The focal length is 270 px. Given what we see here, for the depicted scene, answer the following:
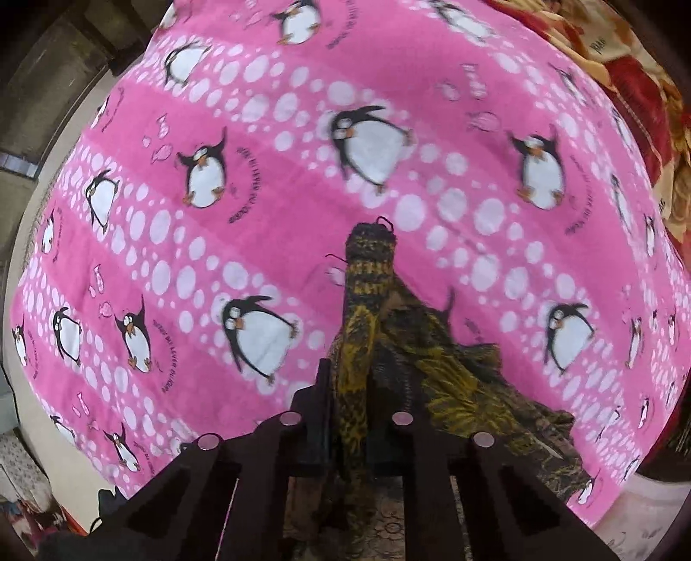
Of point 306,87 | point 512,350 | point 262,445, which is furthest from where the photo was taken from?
point 512,350

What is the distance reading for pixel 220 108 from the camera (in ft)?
0.47

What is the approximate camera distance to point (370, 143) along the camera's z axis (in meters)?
0.14

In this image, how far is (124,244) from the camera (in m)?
0.15

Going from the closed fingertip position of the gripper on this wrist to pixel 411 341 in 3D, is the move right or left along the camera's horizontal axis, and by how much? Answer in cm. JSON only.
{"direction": "right", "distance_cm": 4.0}

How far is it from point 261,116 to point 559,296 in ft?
0.78

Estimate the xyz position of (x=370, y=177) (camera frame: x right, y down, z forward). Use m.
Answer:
(0.018, -0.072, 0.149)

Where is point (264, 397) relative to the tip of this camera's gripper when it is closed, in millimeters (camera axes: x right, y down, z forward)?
(-53, 32, 35)

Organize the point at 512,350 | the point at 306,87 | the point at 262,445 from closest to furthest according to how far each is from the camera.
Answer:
the point at 262,445 < the point at 306,87 < the point at 512,350

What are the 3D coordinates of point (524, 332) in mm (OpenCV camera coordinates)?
(125, 24, 148)

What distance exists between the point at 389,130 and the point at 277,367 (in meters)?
0.16

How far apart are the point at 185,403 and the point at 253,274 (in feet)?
0.38

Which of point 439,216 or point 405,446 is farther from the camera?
point 439,216

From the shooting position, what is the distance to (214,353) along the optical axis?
16.2 cm

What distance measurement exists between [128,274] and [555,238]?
303mm

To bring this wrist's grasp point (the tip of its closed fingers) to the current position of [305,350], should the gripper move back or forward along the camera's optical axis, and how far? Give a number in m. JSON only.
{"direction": "forward", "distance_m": 0.033}

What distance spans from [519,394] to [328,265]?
16.3cm

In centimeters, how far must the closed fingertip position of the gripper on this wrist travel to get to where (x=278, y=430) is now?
6.2

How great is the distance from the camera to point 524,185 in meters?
0.12

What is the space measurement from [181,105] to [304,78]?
0.10m

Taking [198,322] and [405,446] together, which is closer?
[405,446]

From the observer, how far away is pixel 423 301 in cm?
15.6

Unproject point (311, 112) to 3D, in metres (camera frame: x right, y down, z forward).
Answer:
(-0.019, -0.118, 0.139)

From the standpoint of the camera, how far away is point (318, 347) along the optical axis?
0.532ft

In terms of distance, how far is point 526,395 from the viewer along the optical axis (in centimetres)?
15.1

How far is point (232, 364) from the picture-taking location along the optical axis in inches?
6.40

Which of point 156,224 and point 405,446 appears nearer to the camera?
point 405,446
